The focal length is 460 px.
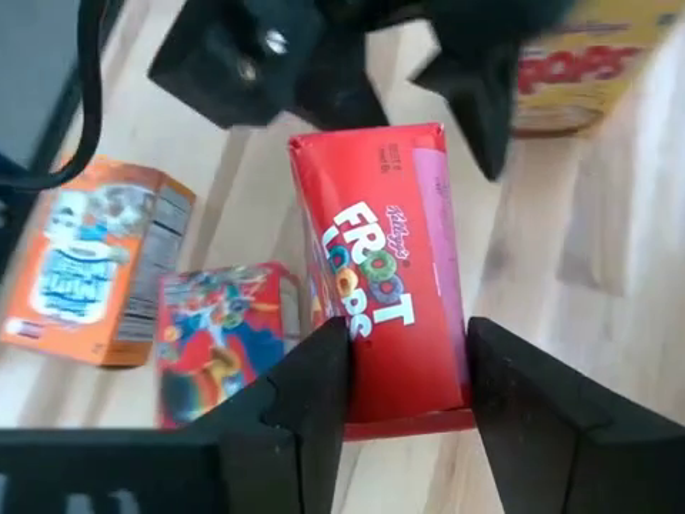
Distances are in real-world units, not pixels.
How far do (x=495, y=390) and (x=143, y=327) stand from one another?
0.861ft

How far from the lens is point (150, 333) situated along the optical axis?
304 millimetres

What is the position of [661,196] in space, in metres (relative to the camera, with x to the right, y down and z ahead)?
(0.198, -0.038, 0.276)

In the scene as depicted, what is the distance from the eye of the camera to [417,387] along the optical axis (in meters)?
0.095

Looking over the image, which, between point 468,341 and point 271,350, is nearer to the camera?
point 468,341

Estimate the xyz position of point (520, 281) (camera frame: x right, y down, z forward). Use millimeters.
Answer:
(109, 15, 278)

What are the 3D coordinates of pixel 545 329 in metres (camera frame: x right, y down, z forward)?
(0.121, 0.043, 0.269)

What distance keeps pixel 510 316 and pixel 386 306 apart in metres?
0.200

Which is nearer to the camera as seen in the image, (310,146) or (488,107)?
(310,146)

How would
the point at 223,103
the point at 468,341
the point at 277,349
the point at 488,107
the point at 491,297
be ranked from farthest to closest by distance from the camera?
the point at 491,297 → the point at 277,349 → the point at 488,107 → the point at 223,103 → the point at 468,341

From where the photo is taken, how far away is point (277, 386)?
7.1cm

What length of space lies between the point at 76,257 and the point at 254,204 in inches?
4.43

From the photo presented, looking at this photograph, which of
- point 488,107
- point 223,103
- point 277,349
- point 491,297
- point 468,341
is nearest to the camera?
point 468,341

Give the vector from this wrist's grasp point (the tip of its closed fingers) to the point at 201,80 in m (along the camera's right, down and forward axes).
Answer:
(-0.060, -0.076, 0.041)

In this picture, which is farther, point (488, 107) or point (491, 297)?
point (491, 297)

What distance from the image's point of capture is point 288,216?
0.314 meters

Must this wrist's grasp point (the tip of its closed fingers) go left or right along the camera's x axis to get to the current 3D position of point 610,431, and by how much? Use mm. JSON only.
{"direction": "right", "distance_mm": 18}

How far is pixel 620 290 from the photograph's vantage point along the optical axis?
0.876 ft

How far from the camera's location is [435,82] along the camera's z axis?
167 millimetres

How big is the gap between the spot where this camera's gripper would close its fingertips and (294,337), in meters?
0.168

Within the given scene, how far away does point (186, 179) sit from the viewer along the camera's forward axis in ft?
1.095

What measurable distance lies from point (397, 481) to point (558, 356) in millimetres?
119

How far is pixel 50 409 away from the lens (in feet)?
1.011

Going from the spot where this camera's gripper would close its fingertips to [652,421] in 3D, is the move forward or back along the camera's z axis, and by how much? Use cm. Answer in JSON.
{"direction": "back", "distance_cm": 5.0}

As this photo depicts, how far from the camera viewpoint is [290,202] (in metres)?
0.316

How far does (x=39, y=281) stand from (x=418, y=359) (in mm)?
274

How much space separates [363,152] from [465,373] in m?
0.054
